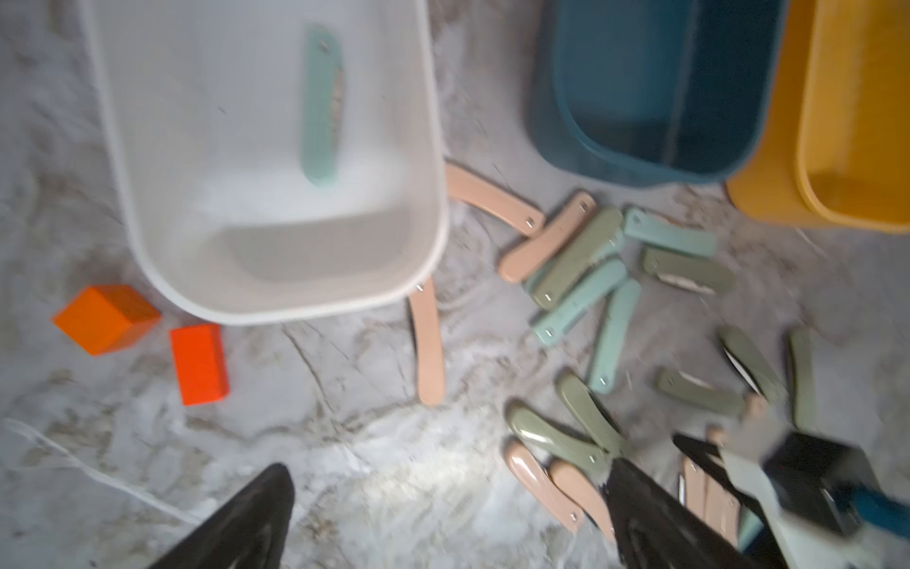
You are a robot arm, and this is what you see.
**Question:** The white tub at 254,245 sits toward which compass direction, west or east, if this photo was taken with the camera level and looking north?
**Answer:** West.

**Question:** To move the dark teal tub at 655,74 to the centre of the picture, should it be slid left or right?
**Answer:** Left.

